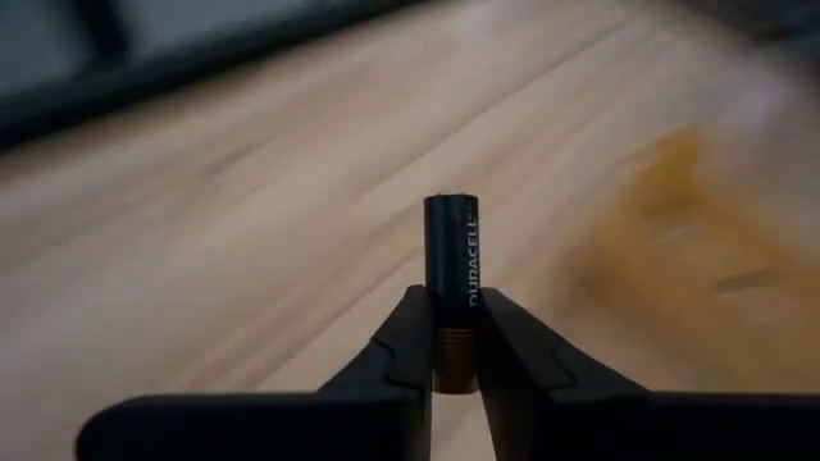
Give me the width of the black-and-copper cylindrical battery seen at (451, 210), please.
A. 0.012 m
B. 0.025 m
A. 0.012 m
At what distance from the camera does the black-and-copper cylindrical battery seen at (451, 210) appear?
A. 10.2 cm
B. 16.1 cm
A. 10.2 cm
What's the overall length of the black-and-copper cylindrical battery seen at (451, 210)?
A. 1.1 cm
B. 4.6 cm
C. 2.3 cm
B. 4.6 cm
